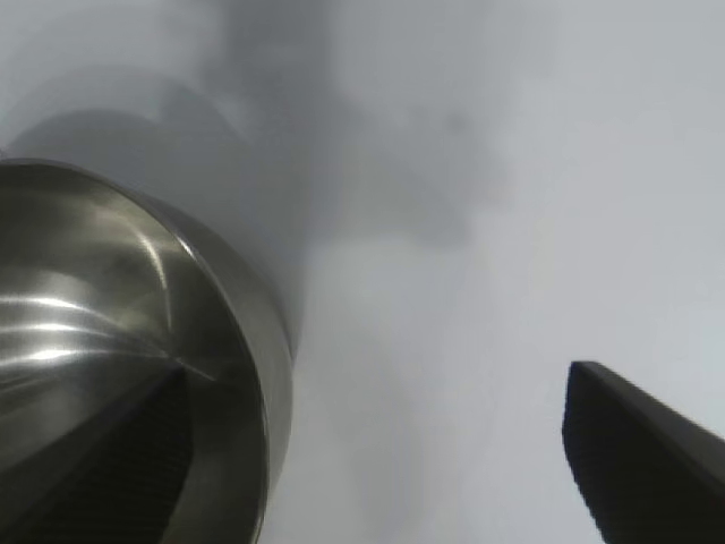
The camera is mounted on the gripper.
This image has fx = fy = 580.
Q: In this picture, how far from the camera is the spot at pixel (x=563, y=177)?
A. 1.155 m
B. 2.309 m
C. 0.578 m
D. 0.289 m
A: D. 0.289 m
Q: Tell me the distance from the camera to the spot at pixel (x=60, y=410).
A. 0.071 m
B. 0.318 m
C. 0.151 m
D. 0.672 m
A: B. 0.318 m
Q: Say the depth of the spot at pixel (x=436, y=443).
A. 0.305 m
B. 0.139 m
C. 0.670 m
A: A. 0.305 m
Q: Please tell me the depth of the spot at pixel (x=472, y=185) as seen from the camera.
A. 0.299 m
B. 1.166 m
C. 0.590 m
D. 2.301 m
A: A. 0.299 m
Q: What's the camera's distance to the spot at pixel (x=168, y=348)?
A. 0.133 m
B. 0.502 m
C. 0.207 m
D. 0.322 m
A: D. 0.322 m
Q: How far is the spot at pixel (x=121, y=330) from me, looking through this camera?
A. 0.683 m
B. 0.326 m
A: B. 0.326 m
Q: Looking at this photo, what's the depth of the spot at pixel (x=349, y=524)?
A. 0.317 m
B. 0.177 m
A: A. 0.317 m
